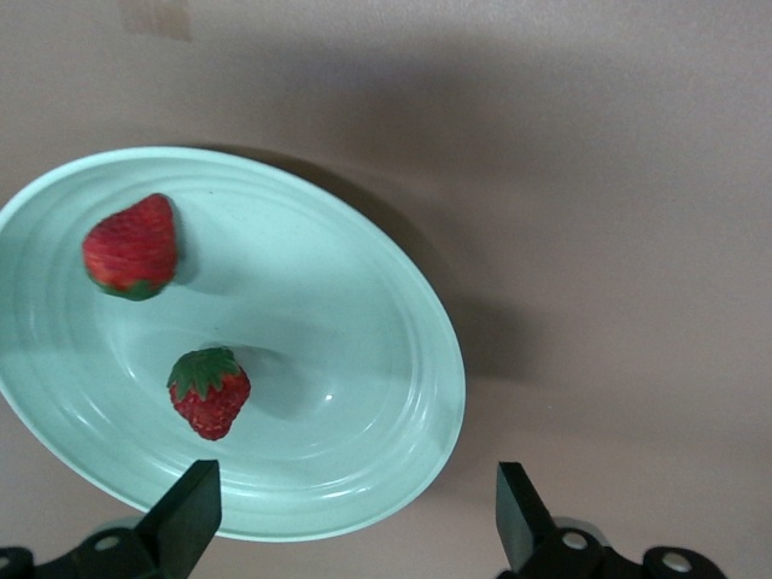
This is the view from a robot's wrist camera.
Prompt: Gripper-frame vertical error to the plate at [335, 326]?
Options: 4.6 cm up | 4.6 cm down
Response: 4.6 cm up

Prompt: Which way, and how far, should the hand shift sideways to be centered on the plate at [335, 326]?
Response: 1.3 cm left.

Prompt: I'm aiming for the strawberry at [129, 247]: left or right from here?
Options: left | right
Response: left

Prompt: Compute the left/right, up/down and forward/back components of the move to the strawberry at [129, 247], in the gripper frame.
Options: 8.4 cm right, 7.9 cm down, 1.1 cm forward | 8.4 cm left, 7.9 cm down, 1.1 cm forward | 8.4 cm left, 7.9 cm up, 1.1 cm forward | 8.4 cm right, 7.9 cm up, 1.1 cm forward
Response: 8.4 cm left, 7.9 cm up, 1.1 cm forward

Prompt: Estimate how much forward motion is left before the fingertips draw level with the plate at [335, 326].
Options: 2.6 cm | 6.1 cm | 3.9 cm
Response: 3.9 cm

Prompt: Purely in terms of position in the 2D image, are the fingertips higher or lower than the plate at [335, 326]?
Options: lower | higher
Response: lower

